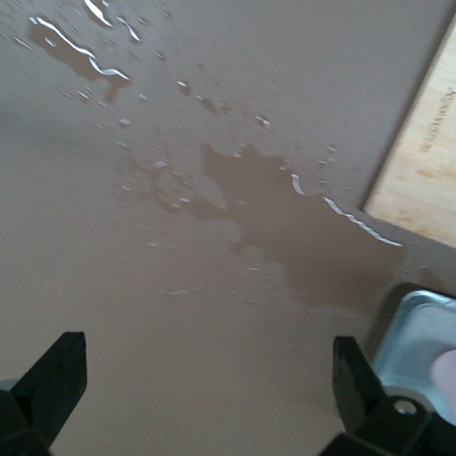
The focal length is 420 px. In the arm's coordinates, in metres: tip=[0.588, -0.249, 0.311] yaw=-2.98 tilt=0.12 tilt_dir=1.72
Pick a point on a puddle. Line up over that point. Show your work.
Puddle: at (340, 265)
Where the gripper would land: (228, 197)
Error right in the image ≈ 0.129 m
Error up in the image ≈ -0.084 m
Image right, in the arm's axes = (cos(yaw), sin(yaw)) = (cos(-2.98), sin(-2.98)) = (-0.987, -0.161)
Image up, in the arm's axes = (-sin(yaw), cos(yaw)) = (0.161, -0.987)
Move = error right · image right + error up · image up = 0.129 · (-0.987, -0.161) + (-0.084) · (0.161, -0.987) = (-0.141, 0.062) m
Target = tip + move = (0.588, -0.249) + (-0.141, 0.062) = (0.447, -0.187) m
Length of the move = √((-0.141)² + 0.062²) = 0.154 m
Lined up already (within 0.02 m)? 0.154 ≥ 0.02, so no
